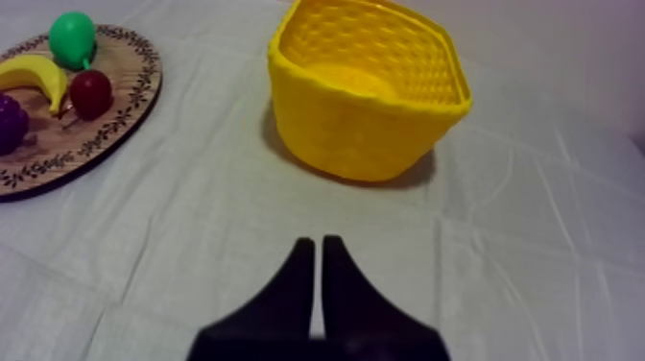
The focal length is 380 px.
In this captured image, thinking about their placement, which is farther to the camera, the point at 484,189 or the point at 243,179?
the point at 484,189

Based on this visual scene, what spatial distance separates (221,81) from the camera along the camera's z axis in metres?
0.405

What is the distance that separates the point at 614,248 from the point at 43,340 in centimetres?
61.2

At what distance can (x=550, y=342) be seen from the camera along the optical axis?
0.283 metres

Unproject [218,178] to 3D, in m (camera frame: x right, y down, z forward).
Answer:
(-0.101, -0.003, 0.318)

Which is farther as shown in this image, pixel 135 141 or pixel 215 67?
pixel 215 67

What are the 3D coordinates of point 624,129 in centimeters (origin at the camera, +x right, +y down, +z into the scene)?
(63.1, -11.4, 62.3)

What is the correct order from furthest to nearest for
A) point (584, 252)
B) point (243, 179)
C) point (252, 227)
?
point (584, 252) → point (243, 179) → point (252, 227)

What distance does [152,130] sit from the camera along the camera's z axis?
334 mm

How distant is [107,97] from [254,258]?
226 mm

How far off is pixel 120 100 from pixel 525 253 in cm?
45.2

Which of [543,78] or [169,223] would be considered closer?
[169,223]

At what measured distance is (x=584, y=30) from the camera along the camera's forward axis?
20.30 inches

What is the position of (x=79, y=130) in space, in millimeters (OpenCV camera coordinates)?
(-253, -52, 307)

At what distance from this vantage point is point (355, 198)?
0.341m

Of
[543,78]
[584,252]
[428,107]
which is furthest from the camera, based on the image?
[543,78]

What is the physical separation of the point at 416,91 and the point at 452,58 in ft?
0.220

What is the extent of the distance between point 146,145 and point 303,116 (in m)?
0.156

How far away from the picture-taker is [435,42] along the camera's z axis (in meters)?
0.404

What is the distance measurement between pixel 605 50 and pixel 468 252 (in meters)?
0.529

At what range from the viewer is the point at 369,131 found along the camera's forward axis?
29.0 cm

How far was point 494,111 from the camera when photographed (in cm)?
50.7

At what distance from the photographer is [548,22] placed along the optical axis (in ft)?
1.723
